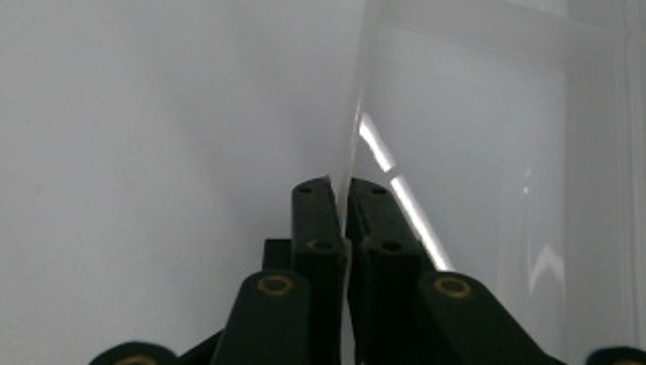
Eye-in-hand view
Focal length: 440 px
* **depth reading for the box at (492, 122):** 13.6 cm
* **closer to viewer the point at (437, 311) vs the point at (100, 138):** the point at (437, 311)
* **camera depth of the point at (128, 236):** 10.7 cm
